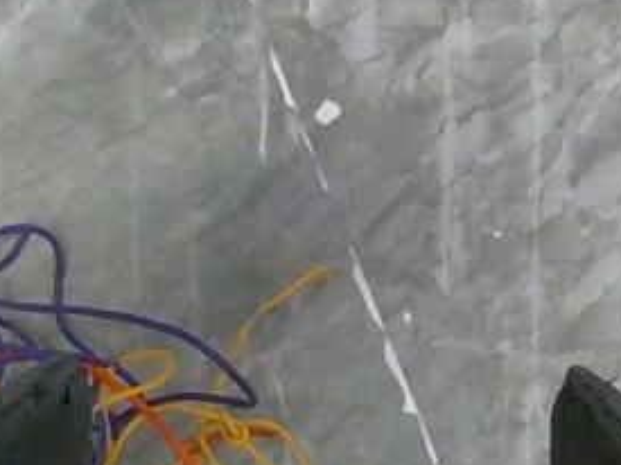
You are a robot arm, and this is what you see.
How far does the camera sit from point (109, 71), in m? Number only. 0.256
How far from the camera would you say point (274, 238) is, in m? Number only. 0.265
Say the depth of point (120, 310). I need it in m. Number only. 0.253
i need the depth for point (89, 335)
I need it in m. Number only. 0.251
